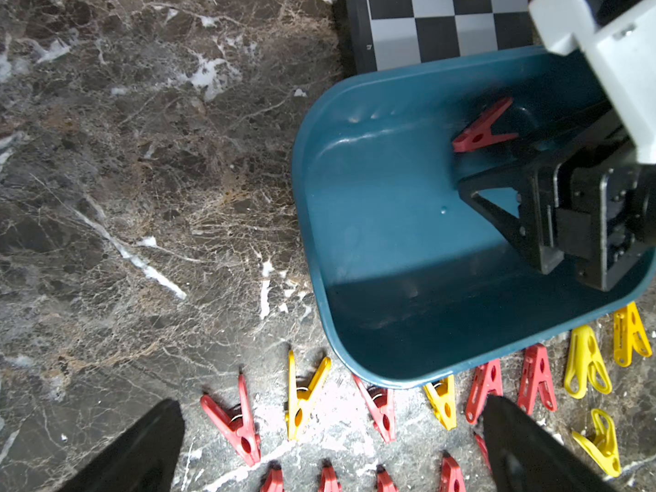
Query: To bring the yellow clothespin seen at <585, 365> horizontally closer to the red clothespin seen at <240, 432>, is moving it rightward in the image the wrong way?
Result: yes
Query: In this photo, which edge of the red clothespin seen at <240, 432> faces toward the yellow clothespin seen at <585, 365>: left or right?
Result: right
